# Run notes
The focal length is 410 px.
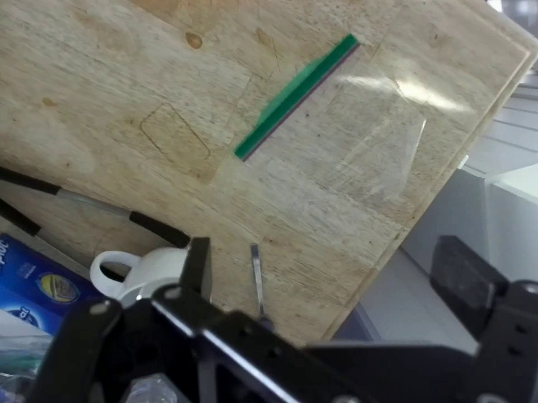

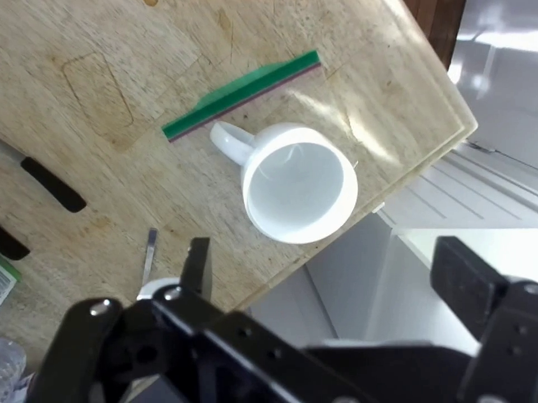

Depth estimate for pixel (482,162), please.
~1164 millimeters
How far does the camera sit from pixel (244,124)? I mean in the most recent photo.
~414 millimeters
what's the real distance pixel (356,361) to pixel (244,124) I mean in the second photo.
~344 millimeters
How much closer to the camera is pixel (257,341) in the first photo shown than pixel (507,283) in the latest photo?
39 millimeters
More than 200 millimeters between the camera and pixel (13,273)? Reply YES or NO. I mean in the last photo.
YES
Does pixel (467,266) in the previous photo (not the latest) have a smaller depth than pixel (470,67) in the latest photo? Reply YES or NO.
YES
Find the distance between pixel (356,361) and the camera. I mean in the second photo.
~92 millimeters
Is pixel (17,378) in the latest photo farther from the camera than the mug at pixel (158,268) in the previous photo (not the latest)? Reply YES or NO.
YES
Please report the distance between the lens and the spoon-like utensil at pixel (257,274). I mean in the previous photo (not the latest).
~491 millimeters
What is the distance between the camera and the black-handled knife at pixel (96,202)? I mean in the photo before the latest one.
~431 millimeters
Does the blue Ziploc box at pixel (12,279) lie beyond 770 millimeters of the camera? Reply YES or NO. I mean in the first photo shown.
NO
